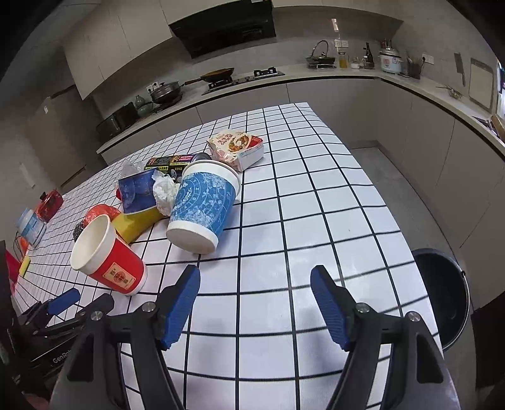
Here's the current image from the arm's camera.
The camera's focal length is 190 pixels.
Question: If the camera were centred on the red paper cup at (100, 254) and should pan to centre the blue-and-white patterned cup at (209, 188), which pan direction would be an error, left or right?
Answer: left

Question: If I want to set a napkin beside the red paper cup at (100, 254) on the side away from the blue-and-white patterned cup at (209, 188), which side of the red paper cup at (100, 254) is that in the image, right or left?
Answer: left

